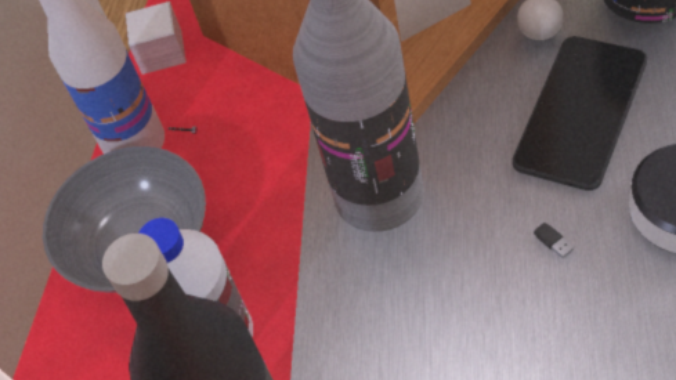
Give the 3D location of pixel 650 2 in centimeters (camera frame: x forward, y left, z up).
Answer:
(92.3, -26.7, 16.2)

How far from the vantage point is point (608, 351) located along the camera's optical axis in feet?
2.591

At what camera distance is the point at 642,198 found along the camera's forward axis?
0.816 meters

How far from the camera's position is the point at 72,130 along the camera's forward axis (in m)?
1.353

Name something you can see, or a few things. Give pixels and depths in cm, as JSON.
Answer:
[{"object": "bottle", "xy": [93, 60], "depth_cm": 84.0}, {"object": "ball", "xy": [539, 17], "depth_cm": 93.1}]

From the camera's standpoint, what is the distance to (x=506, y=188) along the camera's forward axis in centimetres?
88.0

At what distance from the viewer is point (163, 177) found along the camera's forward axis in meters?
0.915

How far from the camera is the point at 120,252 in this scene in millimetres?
536

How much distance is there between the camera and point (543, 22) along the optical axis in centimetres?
93.1

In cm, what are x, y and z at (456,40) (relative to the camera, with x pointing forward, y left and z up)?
(95.4, -10.6, 13.4)

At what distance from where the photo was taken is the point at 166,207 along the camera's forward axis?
0.917m
